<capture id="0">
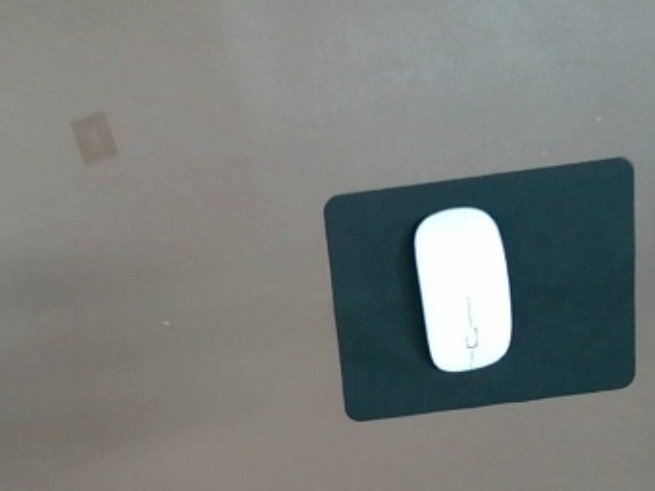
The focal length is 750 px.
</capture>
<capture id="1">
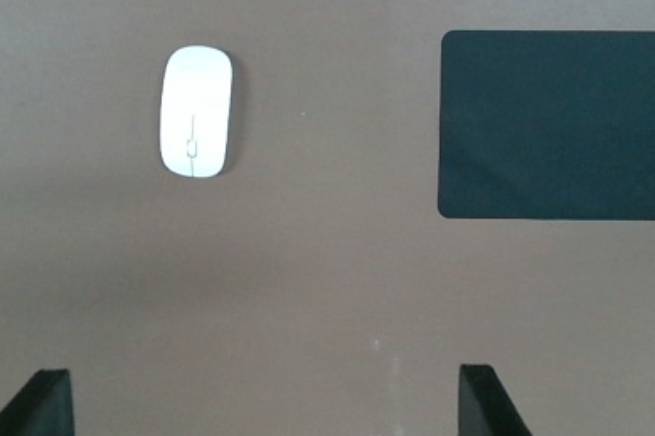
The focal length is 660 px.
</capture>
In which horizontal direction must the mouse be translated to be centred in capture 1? Right.
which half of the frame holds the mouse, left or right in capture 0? Right.
